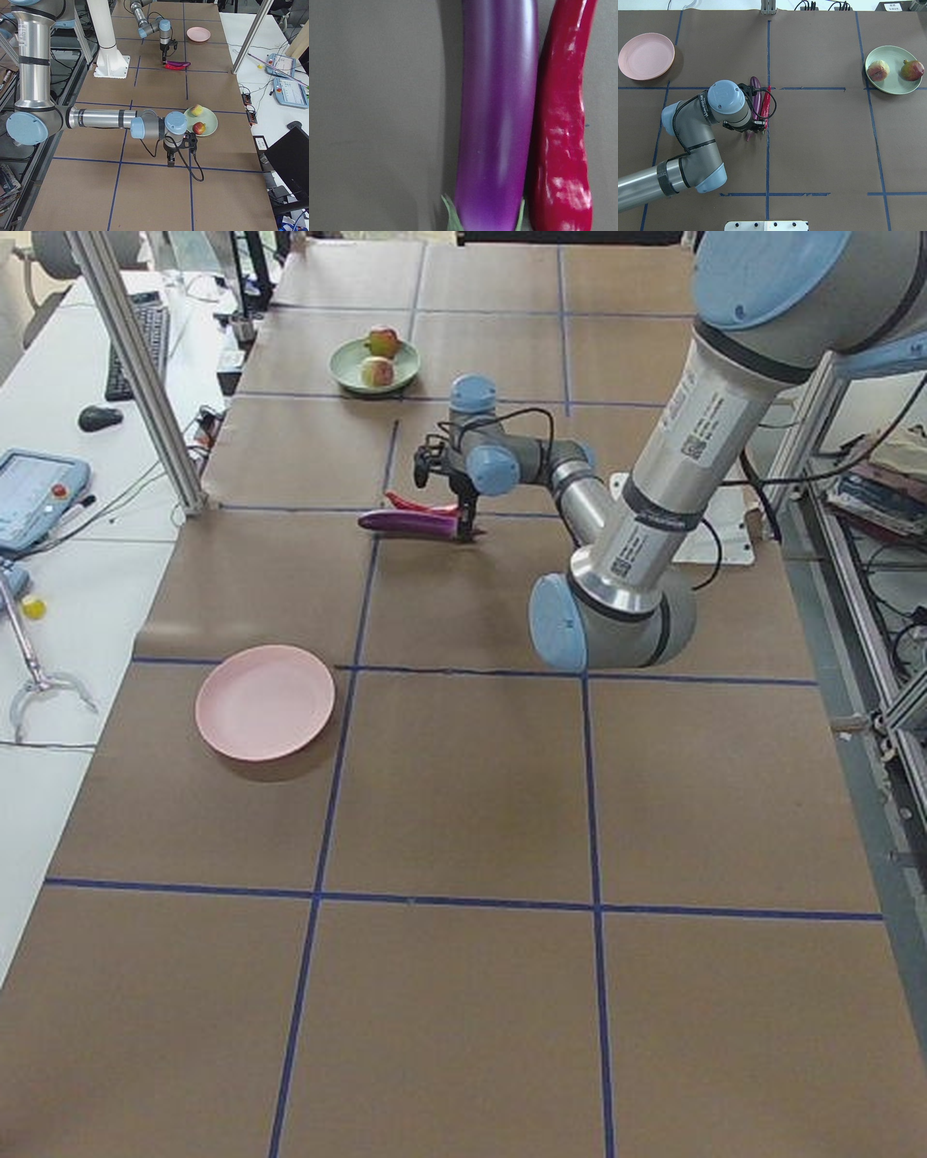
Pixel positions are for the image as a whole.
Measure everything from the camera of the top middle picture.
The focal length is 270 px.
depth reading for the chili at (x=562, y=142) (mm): 149
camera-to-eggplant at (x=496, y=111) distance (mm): 140
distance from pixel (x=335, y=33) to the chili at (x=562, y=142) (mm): 150
